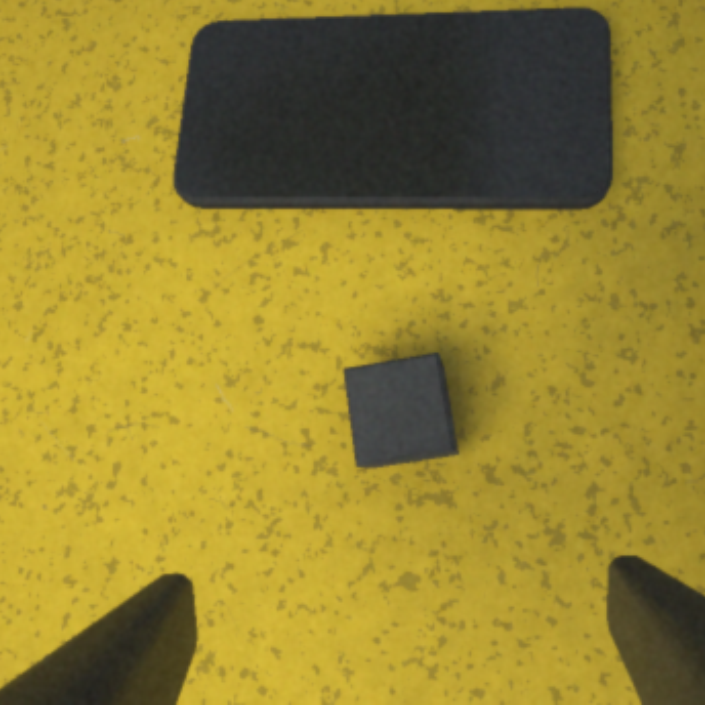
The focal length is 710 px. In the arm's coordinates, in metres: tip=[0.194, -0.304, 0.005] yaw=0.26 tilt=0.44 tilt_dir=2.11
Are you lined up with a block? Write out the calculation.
Block: at (400, 410)
Spot straight below the gripper: (439, 551)
Error right in the image ≈ -0.007 m
Error up in the image ≈ 0.041 m
Image right, in the arm's axes = (cos(yaw), sin(yaw)) = (cos(0.26), sin(0.26)) = (0.966, 0.257)
Image up, in the arm's axes = (-sin(yaw), cos(yaw)) = (-0.257, 0.966)
Move = error right * image right + error up * image up = -0.007 * (0.966, 0.257) + 0.041 * (-0.257, 0.966) = (-0.017, 0.038) m
Target = tip + move = (0.194, -0.304) + (-0.017, 0.038) = (0.177, -0.266) m
Length of the move = sqrt((-0.017)^2 + 0.038^2) = 0.042 m
Lined up (within 0.02 m)? 0.042 >= 0.02, so no
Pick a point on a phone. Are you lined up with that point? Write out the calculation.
Phone: at (398, 111)
Spot straight below the gripper: (439, 551)
Error right in the image ≈ -0.005 m
Error up in the image ≈ 0.147 m
Image right, in the arm's axes = (cos(yaw), sin(yaw)) = (cos(0.26), sin(0.26)) = (0.966, 0.257)
Image up, in the arm's axes = (-sin(yaw), cos(yaw)) = (-0.257, 0.966)
Move = error right * image right + error up * image up = -0.005 * (0.966, 0.257) + 0.147 * (-0.257, 0.966) = (-0.043, 0.141) m
Target = tip + move = (0.194, -0.304) + (-0.043, 0.141) = (0.151, -0.163) m
Length of the move = sqrt((-0.043)^2 + 0.141^2) = 0.147 m
Lined up (within 0.02 m)? 0.147 >= 0.02, so no
